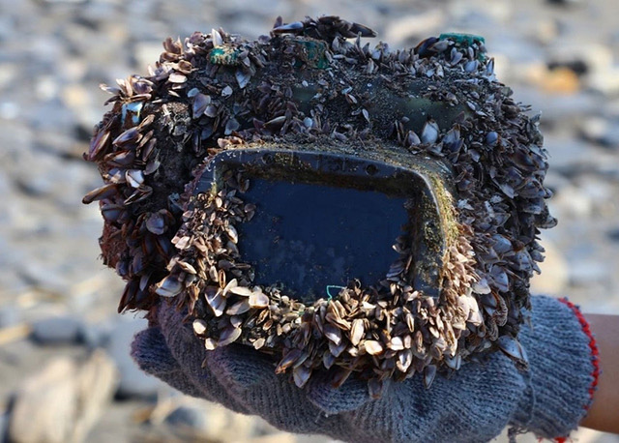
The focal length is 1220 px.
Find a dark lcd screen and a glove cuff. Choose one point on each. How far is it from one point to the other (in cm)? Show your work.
Dark lcd screen: at (319, 235), depth: about 45.7 cm
Glove cuff: at (557, 369), depth: about 54.0 cm
Gap across the image: about 12.2 cm
Depth gap = 54.0 - 45.7 = 8.3 cm
Total distance = sqrt(gap across the image^2 + depth gap^2) = sqrt(12.2^2 + 8.3^2) = 14.8 cm
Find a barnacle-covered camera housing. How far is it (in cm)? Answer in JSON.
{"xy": [328, 198], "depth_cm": 45.6}
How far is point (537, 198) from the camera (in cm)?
47.5
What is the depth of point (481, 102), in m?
0.475
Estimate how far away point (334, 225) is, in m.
0.455
